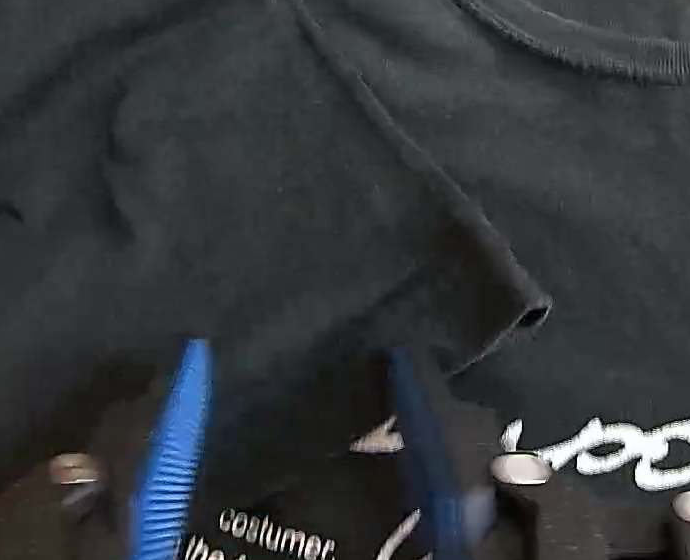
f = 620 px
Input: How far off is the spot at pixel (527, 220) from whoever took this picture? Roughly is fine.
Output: 115 mm
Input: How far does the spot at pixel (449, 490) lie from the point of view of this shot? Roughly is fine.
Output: 76 mm
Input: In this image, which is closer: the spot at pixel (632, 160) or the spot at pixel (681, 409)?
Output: the spot at pixel (681, 409)
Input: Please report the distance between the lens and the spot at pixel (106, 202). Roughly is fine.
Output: 135 mm
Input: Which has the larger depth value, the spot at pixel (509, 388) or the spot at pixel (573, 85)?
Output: the spot at pixel (573, 85)
